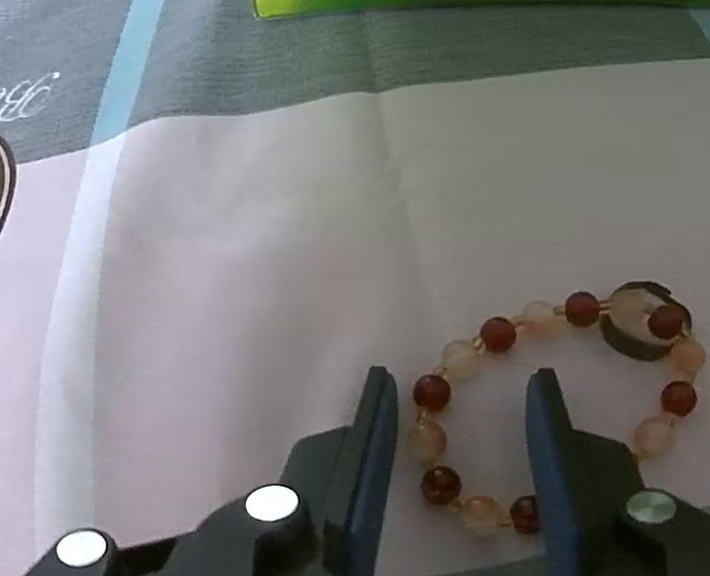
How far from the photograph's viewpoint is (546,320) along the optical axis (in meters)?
0.137

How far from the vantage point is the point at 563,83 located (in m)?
0.174

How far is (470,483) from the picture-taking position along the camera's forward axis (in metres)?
0.122

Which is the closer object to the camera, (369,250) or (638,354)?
(638,354)

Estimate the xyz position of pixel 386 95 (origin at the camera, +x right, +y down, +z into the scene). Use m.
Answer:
(0.008, -0.056, 0.179)

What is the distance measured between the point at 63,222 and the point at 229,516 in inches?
4.89

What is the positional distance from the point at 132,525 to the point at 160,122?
0.118 meters

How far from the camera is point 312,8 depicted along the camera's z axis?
0.649 ft

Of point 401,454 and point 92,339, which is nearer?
point 401,454

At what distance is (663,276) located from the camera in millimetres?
138

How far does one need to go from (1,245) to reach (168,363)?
0.243ft

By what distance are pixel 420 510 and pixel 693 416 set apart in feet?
0.202

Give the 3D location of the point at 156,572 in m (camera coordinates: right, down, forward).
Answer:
(-0.028, 0.038, 0.076)

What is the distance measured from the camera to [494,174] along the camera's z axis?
0.524 feet

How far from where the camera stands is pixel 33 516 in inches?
5.04

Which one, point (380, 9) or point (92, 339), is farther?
point (380, 9)

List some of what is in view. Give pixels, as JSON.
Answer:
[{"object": "dark ring", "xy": [635, 345]}]

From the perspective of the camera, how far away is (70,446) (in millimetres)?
136
